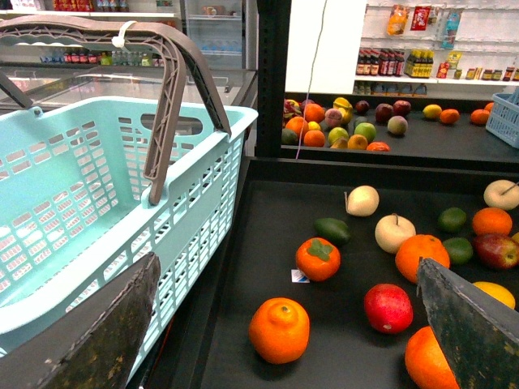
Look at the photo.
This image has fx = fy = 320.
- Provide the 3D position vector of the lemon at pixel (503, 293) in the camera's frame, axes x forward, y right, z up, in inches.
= (22.1, 16.9, -6.6)
